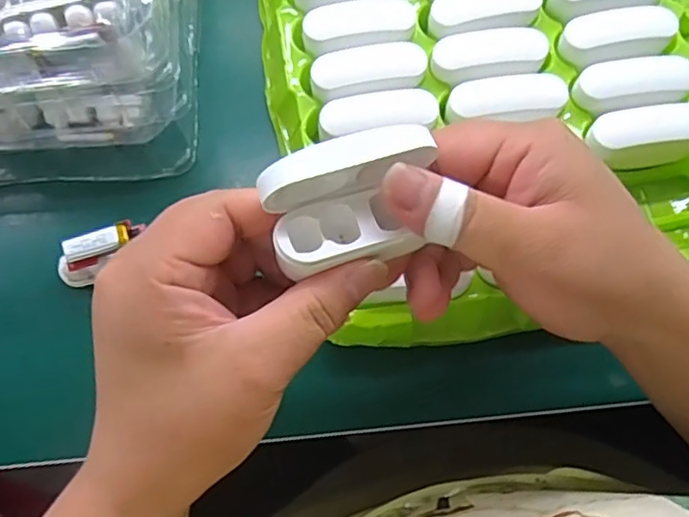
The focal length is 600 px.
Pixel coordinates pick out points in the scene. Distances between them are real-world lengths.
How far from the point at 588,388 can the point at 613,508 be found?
4.03 inches

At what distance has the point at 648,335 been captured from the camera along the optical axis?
227 millimetres

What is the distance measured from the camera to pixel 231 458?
0.21 metres

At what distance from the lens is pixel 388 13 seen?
0.35 m

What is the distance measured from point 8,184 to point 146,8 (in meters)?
0.14

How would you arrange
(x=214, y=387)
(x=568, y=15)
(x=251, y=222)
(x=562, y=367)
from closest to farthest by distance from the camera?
(x=214, y=387)
(x=251, y=222)
(x=562, y=367)
(x=568, y=15)

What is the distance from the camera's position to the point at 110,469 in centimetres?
20.5

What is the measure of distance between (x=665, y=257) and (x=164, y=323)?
177 mm

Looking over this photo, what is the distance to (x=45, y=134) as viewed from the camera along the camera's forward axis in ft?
1.15

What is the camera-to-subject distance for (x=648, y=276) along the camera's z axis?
0.21m

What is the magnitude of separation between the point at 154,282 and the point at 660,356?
192mm

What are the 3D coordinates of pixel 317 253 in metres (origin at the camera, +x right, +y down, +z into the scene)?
(-0.009, -0.002, 0.212)

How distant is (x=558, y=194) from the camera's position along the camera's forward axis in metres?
0.21

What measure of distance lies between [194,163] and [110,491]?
213 mm

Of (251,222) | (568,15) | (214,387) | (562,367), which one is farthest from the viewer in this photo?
(568,15)

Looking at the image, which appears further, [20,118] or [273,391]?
[20,118]

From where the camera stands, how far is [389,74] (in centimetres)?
33.9

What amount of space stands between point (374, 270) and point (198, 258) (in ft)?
0.20

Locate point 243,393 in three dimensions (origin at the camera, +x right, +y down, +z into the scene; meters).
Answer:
(-0.033, 0.045, 0.200)

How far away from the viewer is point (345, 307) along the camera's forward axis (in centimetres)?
21.8

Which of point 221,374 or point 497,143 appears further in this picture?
point 497,143

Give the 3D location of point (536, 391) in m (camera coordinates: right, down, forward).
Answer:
(0.105, 0.073, 0.329)

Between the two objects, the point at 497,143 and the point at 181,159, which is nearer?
the point at 497,143
